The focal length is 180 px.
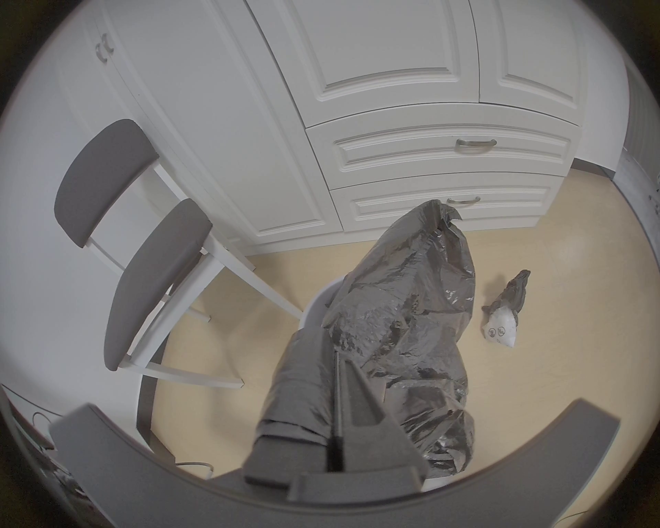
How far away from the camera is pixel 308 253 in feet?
2.444

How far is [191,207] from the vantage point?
352mm

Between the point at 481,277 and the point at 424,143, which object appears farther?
the point at 481,277

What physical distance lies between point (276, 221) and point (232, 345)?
0.512 meters

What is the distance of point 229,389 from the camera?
509 millimetres

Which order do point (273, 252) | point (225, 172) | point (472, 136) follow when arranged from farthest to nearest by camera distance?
1. point (273, 252)
2. point (225, 172)
3. point (472, 136)

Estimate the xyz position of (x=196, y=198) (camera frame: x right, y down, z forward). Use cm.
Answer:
(-48.7, -24.2, 53.3)

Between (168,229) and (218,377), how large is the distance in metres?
0.445

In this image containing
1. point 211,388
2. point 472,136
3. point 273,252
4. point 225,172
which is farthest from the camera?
point 273,252

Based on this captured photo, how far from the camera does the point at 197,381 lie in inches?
14.26

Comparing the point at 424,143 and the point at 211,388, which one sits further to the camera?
the point at 211,388

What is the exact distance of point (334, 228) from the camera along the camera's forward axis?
24.75 inches

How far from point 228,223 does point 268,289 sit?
0.402 meters

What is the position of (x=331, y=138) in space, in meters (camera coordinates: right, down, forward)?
(0.005, -0.291, 0.360)

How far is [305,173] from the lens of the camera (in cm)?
45.0

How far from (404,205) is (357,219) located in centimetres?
15.5

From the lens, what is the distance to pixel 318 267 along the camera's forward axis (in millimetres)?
691

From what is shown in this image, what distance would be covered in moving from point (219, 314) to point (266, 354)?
0.344 meters

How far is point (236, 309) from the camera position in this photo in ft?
2.311

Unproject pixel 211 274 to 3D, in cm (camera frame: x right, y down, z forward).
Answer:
(-22.3, 1.8, 30.0)

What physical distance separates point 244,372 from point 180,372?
24.3cm

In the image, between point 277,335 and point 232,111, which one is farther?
point 277,335

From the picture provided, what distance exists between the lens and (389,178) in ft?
1.425
